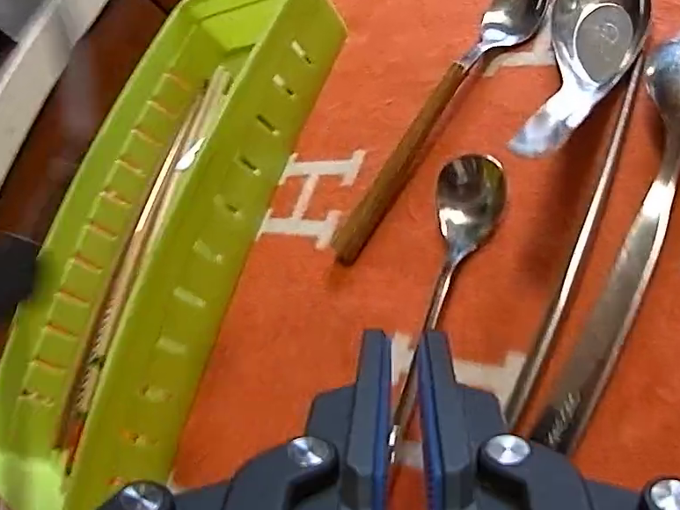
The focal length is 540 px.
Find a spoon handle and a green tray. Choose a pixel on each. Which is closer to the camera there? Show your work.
Spoon handle: pixel (352, 236), depth: about 19.5 cm
Green tray: pixel (274, 25), depth: about 22.2 cm
Compare the depths: 19.5 < 22.2
Answer: spoon handle
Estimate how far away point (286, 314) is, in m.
0.201
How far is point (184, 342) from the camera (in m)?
0.196
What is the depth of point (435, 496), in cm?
7.2
